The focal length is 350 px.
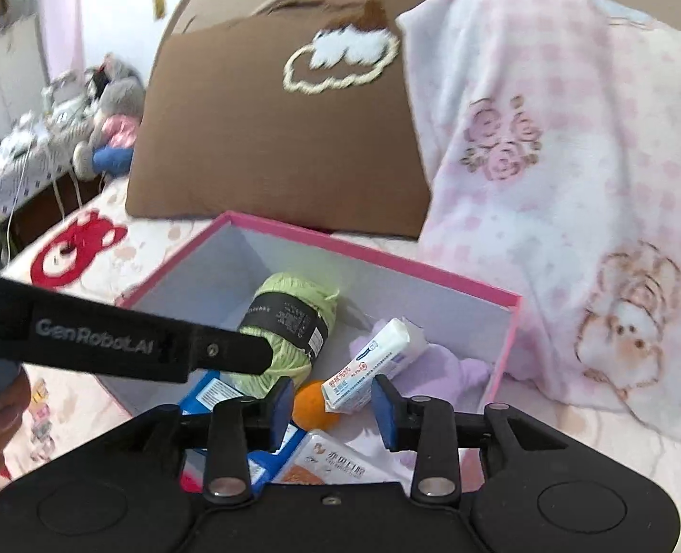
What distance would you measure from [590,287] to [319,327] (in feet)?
0.718

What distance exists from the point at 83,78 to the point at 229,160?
1.202m

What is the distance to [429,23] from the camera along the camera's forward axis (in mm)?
256

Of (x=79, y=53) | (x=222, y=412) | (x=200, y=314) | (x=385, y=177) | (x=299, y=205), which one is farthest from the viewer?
(x=79, y=53)

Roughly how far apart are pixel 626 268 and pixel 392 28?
1.020 ft

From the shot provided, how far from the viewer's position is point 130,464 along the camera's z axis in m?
0.061

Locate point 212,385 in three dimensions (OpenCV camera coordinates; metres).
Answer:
(-0.113, 0.095, 0.287)

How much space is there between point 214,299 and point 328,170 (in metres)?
0.192

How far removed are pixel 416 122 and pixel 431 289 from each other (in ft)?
0.512

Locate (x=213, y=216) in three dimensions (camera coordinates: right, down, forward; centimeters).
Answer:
(-19.3, -9.5, 51.4)

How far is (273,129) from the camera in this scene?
1.341ft

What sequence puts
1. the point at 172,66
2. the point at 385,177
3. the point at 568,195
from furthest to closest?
the point at 172,66, the point at 385,177, the point at 568,195

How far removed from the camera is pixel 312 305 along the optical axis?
293 mm

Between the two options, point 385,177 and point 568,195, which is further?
point 385,177

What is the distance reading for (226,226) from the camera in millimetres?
333

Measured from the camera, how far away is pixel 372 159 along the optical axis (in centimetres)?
36.5

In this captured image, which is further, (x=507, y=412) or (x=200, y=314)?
(x=200, y=314)

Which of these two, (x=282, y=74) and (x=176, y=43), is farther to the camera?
(x=176, y=43)

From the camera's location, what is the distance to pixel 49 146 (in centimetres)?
79.4

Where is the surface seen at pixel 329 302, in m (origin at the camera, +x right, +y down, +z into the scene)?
(-0.010, 0.022, 0.309)

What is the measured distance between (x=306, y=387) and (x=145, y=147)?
1.683 ft

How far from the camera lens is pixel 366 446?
244 mm

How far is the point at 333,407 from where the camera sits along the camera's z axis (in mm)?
242
